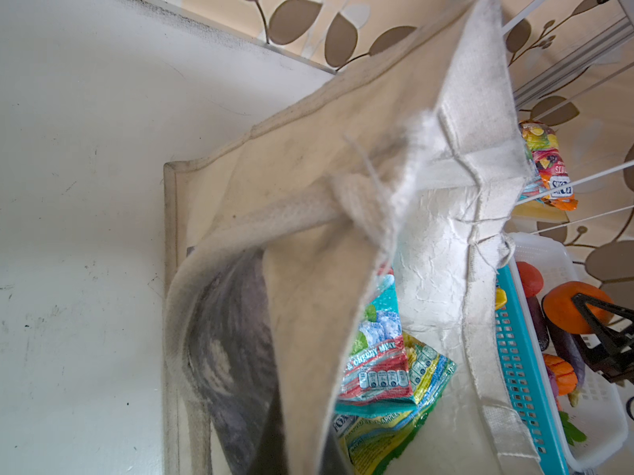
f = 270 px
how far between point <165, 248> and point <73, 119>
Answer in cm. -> 17.2 cm
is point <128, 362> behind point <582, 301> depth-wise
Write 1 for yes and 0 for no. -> 0
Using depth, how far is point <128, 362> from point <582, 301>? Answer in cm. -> 63.4 cm
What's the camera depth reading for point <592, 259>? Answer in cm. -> 65.1 cm
